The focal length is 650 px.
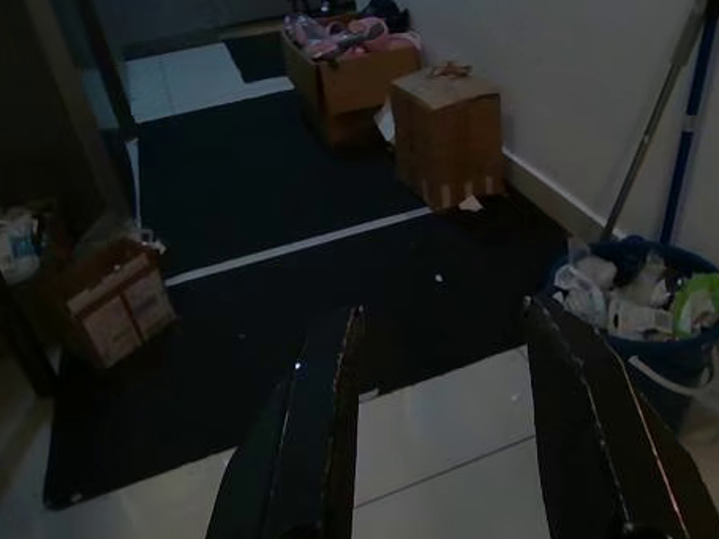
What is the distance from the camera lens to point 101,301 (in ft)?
4.43

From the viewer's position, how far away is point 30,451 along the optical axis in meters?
1.27

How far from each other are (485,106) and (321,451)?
1.67 meters

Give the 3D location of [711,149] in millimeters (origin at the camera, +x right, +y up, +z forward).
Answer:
(626, 213, 1129)

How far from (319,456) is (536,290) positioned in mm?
1433

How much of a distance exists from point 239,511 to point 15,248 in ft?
5.31

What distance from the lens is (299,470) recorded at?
0.237ft

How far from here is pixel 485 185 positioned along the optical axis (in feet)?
5.83

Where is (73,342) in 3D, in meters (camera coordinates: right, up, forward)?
(-0.585, -0.149, 1.393)

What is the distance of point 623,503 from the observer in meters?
0.07

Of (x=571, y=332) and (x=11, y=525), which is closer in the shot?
(x=571, y=332)

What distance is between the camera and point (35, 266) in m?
1.49

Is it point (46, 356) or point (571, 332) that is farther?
point (46, 356)

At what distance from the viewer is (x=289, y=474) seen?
0.235ft

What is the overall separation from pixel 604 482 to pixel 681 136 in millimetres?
1266

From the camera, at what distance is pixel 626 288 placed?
1.10m

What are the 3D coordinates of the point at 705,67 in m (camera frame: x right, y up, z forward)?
(0.590, 0.344, 1.078)

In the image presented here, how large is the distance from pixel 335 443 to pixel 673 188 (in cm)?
130.9

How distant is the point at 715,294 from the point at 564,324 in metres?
1.08

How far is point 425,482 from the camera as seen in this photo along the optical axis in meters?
1.10
